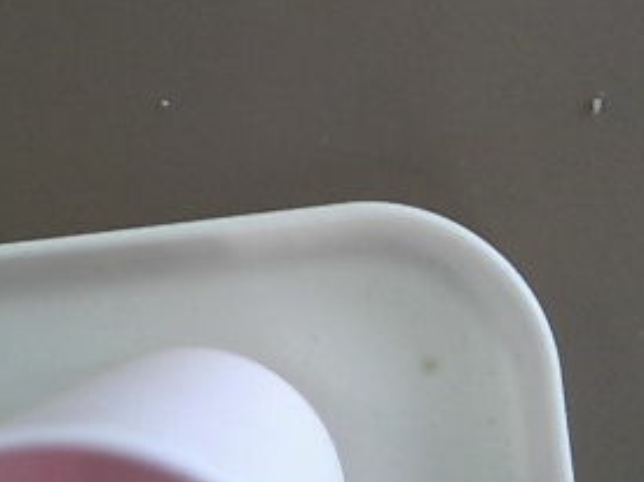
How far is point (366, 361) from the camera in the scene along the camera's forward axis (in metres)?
0.219

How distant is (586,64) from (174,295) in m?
0.093

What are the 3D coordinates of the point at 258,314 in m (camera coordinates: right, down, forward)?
(-0.013, 0.015, 0.219)

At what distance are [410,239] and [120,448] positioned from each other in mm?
68

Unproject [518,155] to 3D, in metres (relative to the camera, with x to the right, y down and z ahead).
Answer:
(0.038, -0.017, 0.214)

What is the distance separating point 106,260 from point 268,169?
38 millimetres

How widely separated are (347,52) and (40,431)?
0.094 m

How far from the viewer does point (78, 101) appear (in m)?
0.217

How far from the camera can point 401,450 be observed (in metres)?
0.221

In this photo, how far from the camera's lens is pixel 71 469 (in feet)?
0.709

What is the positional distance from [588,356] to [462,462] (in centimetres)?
3.2

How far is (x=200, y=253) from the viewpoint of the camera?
217 millimetres

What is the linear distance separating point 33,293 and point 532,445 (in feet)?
0.339

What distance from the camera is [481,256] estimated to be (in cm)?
20.9

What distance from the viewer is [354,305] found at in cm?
21.8

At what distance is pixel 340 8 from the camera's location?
21.2 centimetres

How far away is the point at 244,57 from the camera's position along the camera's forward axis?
0.703 feet

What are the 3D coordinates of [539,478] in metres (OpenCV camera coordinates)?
(0.042, 0.045, 0.219)
